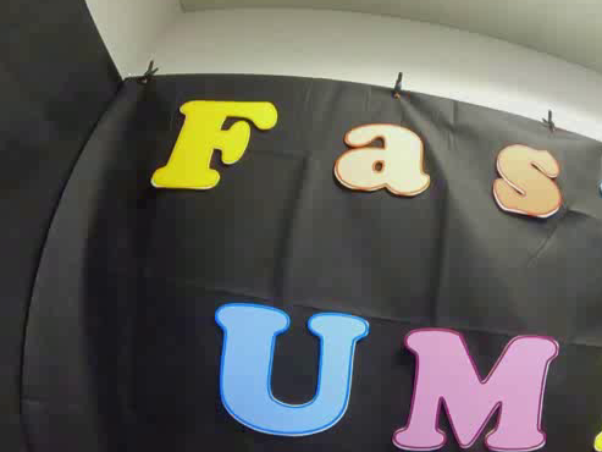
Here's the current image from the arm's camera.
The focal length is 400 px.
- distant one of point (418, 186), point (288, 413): point (418, 186)
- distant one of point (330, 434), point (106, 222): point (106, 222)
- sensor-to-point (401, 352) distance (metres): 0.76
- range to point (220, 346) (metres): 0.81
